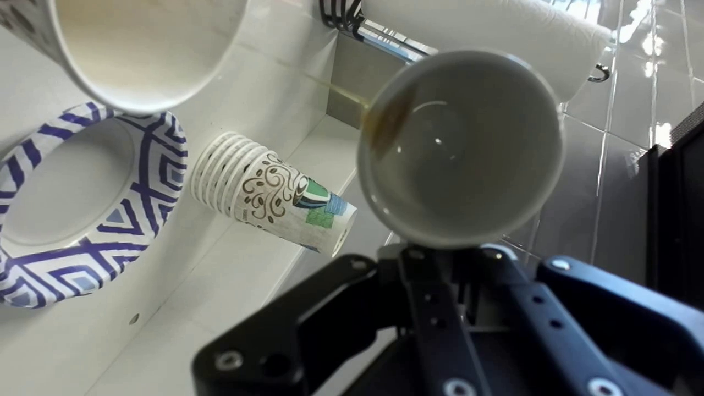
If the picture were rotated 270 degrees clockwise, would the paper cup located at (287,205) appear below or above the white mug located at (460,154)?
Below.
If a torch held at the camera lights two identical objects, which ends up lit more strongly, the paper cup or the white mug?
The white mug.
Would a hand coming straight in from the left edge of the frame pass the paper cup's horizontal position before reaching the white mug's?
Yes.
If something moved straight from the lens to each object at the same pace, which trip, to the white mug or the paper cup, would be quicker?
The white mug.
